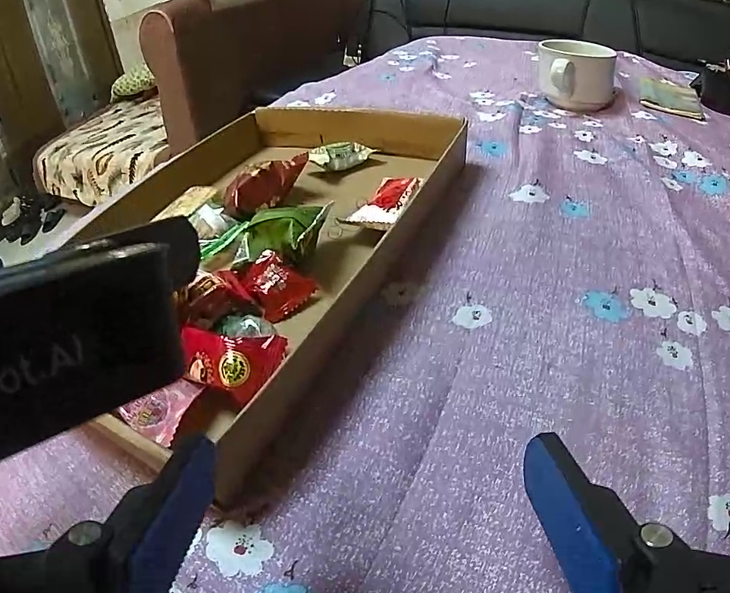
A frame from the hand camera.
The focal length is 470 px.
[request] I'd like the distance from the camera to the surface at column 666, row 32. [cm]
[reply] It's roughly 105.3 cm from the lens.
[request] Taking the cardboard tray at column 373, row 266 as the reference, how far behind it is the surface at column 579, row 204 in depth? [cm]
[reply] My estimate is 7.3 cm.
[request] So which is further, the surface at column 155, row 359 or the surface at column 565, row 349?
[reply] The surface at column 565, row 349 is the farther one.
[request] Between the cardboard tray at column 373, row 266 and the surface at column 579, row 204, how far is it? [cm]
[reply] I'd say 16.8 cm.
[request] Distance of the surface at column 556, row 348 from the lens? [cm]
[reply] 20.3 cm.
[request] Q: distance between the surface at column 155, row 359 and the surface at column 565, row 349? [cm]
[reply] My estimate is 18.7 cm.
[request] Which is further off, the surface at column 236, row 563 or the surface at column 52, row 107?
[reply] The surface at column 52, row 107 is the more distant one.
